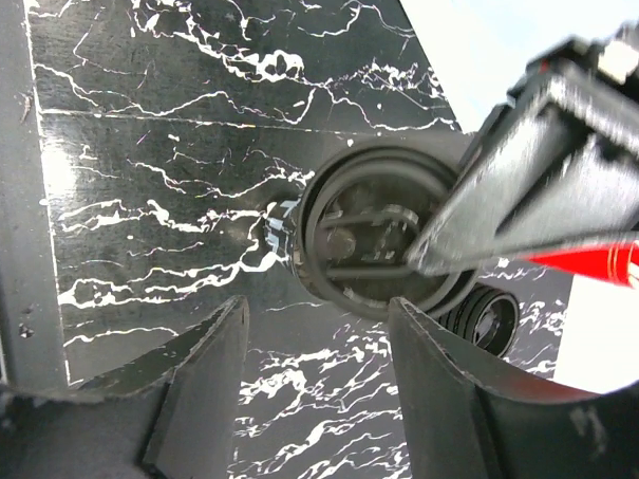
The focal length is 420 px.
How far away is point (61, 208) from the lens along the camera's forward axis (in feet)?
1.000

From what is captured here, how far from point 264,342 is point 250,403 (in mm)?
67

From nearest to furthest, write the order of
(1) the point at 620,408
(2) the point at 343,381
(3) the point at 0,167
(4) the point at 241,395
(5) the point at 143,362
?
1. (1) the point at 620,408
2. (5) the point at 143,362
3. (3) the point at 0,167
4. (4) the point at 241,395
5. (2) the point at 343,381

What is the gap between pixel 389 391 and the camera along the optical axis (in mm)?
511

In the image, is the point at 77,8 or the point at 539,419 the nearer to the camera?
the point at 539,419

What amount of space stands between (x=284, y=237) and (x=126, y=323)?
0.155 metres

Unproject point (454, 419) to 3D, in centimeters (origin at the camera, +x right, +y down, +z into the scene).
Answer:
(2.5, 3.3, 7.4)

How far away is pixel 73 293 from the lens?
0.320 m

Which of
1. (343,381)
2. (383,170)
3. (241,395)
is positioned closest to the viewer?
(383,170)

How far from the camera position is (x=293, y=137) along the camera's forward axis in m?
0.380

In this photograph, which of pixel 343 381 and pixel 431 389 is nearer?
pixel 431 389

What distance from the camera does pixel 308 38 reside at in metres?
0.367

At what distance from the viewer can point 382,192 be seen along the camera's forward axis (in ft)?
0.605

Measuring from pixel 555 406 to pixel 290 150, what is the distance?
0.356 meters

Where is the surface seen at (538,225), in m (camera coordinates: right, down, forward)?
(0.082, -0.005, 0.154)

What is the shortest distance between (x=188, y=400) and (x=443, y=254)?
118 millimetres

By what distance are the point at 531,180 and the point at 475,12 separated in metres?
0.276

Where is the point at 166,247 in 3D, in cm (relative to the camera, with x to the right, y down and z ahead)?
(-12.8, 0.7, 34.7)

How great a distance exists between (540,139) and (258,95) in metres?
0.266

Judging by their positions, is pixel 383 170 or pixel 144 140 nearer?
pixel 383 170

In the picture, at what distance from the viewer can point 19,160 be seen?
0.943 feet

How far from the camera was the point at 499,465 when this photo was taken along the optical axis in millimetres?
60

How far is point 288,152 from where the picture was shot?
381 mm
